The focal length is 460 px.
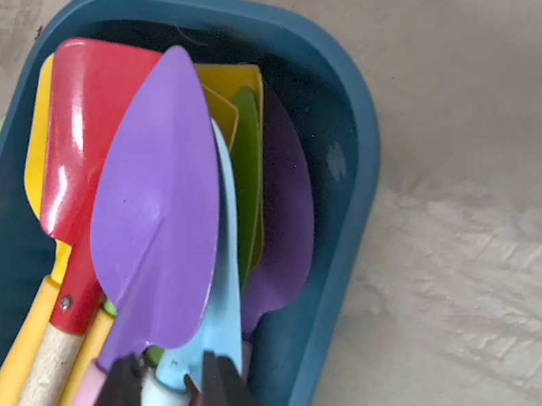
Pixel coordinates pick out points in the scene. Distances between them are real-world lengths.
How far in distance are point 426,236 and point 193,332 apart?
101mm

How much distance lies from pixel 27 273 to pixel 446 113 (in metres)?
0.215

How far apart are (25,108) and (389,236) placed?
0.173 meters

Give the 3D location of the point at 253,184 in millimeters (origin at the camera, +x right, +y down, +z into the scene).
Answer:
(-8, -7, 183)

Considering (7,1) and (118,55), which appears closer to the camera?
(118,55)

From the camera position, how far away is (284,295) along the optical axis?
20.3 cm

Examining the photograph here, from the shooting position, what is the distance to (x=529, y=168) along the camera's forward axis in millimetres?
197

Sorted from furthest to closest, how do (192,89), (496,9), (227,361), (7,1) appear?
(7,1) > (496,9) > (192,89) > (227,361)

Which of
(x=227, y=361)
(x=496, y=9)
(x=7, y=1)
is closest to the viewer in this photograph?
(x=227, y=361)

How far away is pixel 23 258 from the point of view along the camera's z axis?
233 millimetres

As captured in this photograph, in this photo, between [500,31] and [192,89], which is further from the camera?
[500,31]

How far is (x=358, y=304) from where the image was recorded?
0.213 metres

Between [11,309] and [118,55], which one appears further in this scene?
[11,309]

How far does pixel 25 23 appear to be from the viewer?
11.47 inches

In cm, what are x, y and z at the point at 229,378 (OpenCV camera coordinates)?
(-0.9, 3.1, 9.5)

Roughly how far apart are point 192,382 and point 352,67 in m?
0.119

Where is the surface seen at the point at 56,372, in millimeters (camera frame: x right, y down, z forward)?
(-93, 67, 196)

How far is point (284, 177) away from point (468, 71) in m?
0.084

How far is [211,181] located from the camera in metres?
0.152

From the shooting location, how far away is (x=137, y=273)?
17.3 centimetres

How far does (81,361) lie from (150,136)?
10.3 cm

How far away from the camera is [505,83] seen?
0.655 ft

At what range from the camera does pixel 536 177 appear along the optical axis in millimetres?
196
